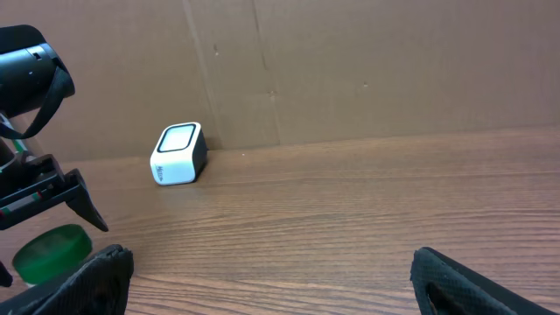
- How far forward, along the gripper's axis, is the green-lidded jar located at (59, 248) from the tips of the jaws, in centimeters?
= 15.7
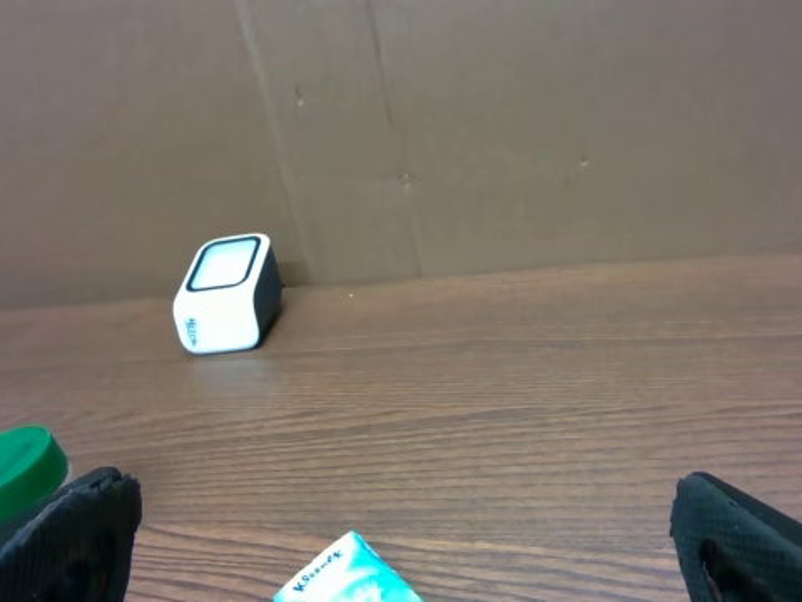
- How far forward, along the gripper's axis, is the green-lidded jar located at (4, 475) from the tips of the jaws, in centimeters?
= 15.6
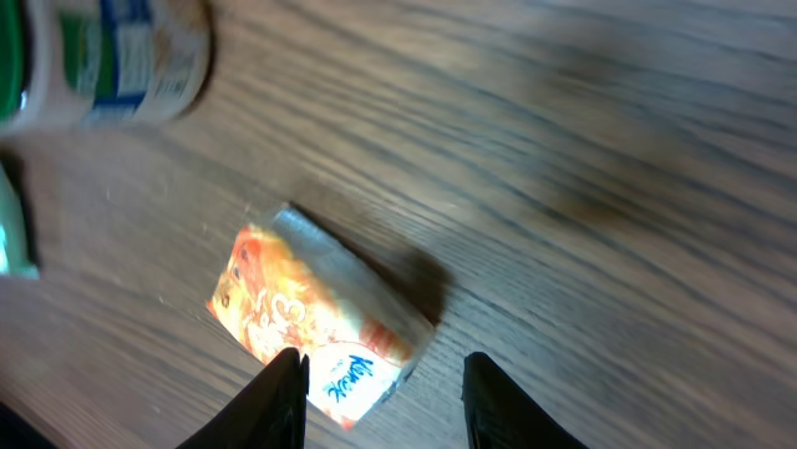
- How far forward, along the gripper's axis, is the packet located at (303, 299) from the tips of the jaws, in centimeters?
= 4.5
